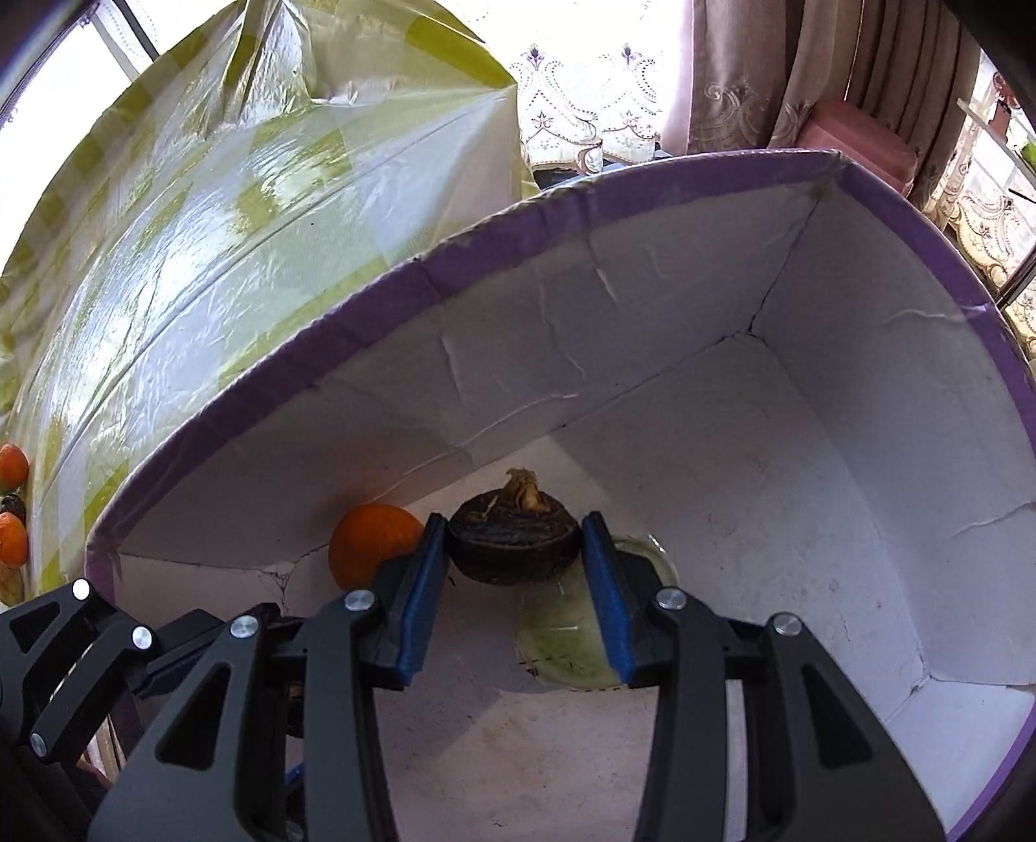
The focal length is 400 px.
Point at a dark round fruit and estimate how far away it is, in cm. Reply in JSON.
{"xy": [494, 542], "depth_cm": 10.6}
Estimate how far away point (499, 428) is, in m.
0.16
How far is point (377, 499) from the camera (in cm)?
16.0
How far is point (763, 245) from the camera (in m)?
0.12
